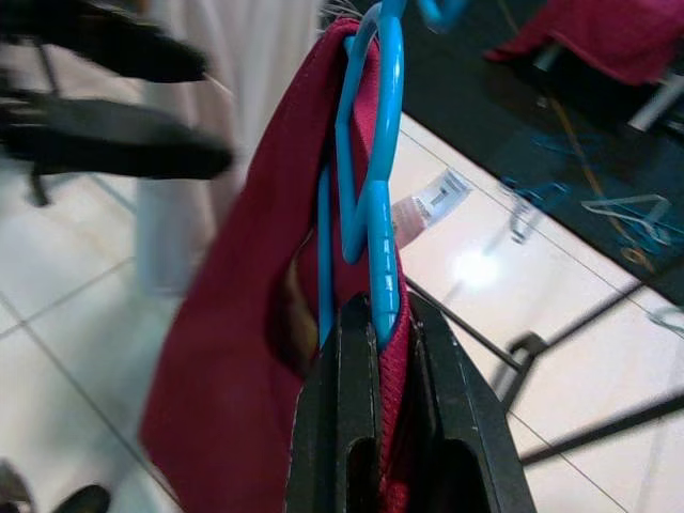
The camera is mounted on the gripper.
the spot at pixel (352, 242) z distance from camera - 10.0 cm
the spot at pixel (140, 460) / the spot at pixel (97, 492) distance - 7.5 cm
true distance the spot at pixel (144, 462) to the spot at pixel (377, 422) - 77.9 cm
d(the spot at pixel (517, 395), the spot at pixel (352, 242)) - 77.9 cm
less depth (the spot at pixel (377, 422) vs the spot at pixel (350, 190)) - the spot at pixel (377, 422)
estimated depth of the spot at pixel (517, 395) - 76.5 cm
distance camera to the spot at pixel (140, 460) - 69.6 cm
